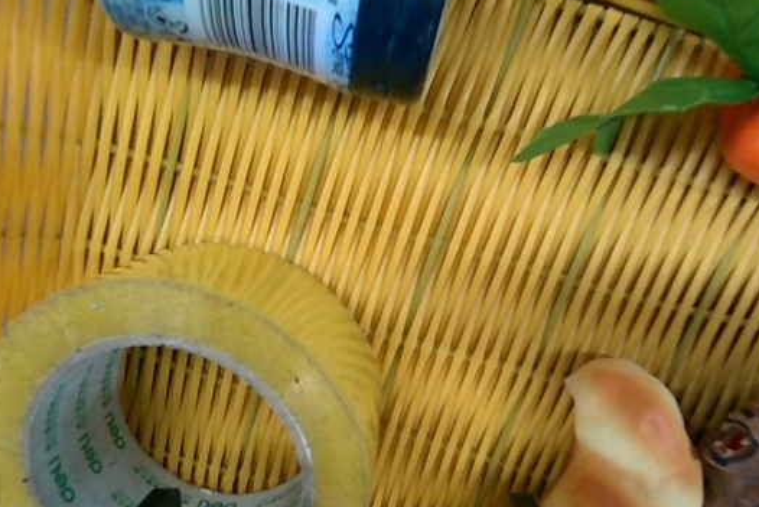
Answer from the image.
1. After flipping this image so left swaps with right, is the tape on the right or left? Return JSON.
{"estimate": "right"}
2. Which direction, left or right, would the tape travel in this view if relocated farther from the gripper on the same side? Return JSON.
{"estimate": "left"}
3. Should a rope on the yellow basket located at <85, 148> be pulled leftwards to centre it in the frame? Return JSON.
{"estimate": "no"}
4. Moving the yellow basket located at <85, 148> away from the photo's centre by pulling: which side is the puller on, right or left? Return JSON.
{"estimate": "left"}
